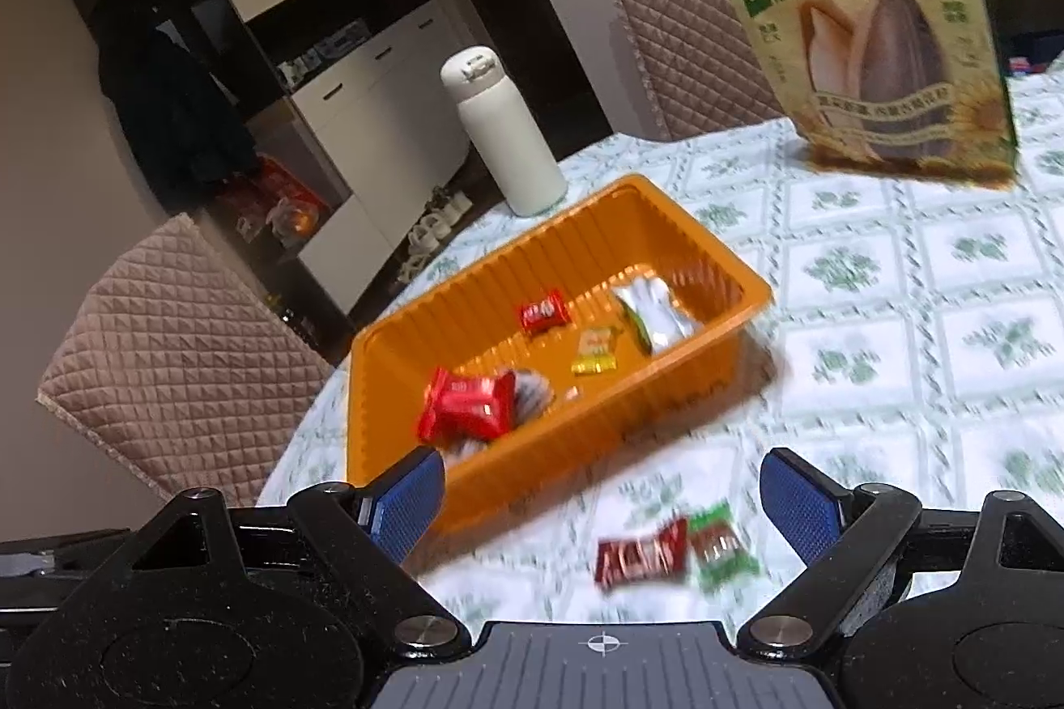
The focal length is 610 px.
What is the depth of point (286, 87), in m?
2.011
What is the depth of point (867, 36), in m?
0.359
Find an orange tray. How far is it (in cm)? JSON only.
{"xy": [686, 226], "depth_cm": 39.1}
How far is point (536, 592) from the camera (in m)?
0.307
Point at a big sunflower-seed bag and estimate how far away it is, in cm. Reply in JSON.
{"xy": [868, 19], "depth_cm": 34.9}
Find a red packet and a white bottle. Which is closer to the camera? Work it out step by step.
Red packet: pixel (471, 404), depth ≈ 36.9 cm
White bottle: pixel (508, 133), depth ≈ 58.9 cm
Depths: 36.9 < 58.9
Closer to the camera: red packet
